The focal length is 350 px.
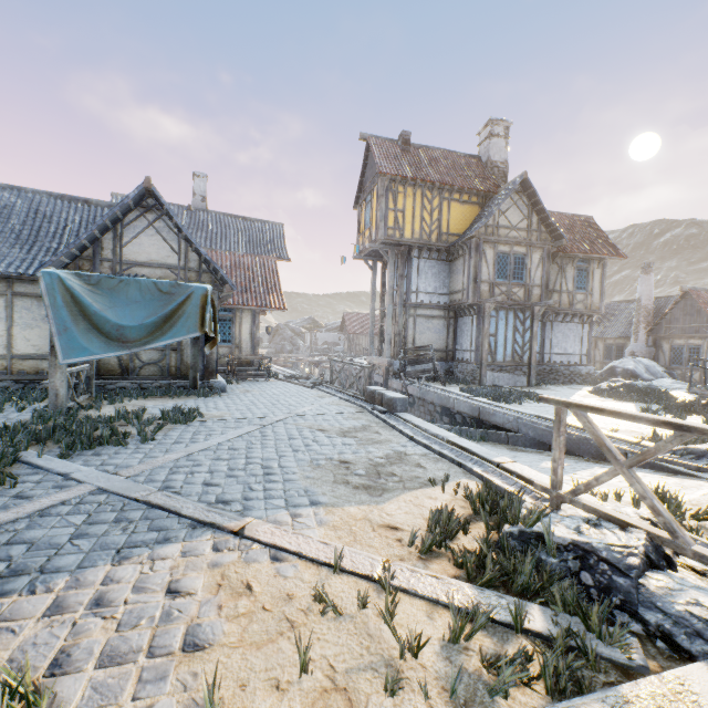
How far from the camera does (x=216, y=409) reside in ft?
29.8

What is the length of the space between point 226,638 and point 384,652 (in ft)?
3.28

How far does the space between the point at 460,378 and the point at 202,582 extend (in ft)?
52.0

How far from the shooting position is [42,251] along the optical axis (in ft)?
34.3

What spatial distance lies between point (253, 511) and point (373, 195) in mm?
17611

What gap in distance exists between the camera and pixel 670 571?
2.84m

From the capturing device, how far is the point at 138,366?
36.2 feet

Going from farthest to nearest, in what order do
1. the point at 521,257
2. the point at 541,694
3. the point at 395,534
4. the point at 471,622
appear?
the point at 521,257 > the point at 395,534 > the point at 471,622 > the point at 541,694

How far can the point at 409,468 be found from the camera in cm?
543

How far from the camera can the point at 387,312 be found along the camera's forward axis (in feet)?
60.4

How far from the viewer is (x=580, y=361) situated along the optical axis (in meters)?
20.1

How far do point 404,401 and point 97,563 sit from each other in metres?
6.89

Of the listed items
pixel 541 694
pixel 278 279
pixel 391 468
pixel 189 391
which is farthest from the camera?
pixel 278 279

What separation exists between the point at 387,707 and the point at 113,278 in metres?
8.84

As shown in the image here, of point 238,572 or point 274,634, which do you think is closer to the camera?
point 274,634

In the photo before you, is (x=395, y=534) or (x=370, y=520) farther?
(x=370, y=520)

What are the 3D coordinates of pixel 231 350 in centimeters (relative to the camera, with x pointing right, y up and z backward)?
(-588, 19, -1703)

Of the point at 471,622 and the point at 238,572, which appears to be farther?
the point at 238,572

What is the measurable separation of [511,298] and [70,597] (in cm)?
1816

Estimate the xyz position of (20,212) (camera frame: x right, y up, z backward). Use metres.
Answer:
(-10.33, 4.37, -10.96)

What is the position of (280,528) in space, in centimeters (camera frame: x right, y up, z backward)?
(-73, -172, -349)

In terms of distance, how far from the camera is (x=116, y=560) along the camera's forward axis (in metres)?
2.97

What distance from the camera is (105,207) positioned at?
12422 millimetres
